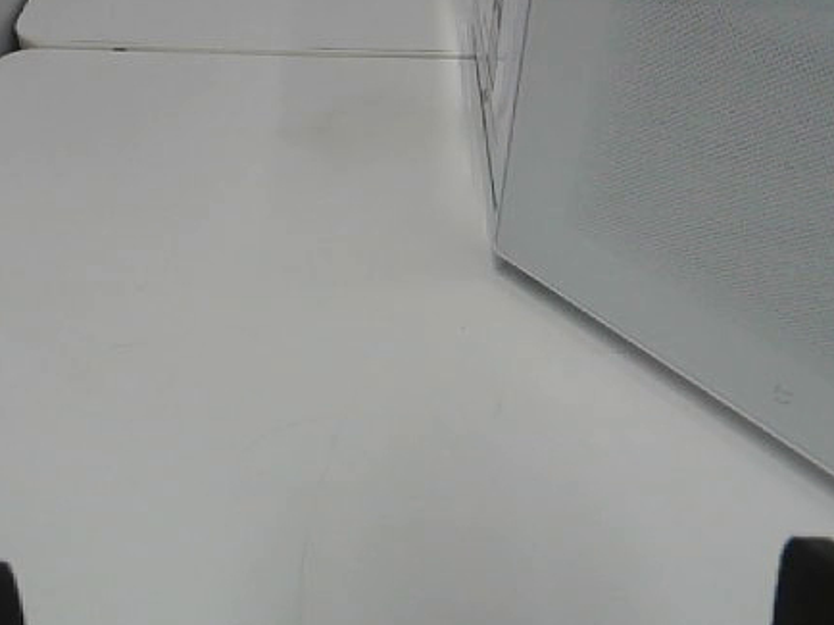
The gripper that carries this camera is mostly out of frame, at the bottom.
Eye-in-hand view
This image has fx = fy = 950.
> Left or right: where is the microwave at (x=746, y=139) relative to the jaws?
right
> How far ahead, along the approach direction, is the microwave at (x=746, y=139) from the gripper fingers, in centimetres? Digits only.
25.8
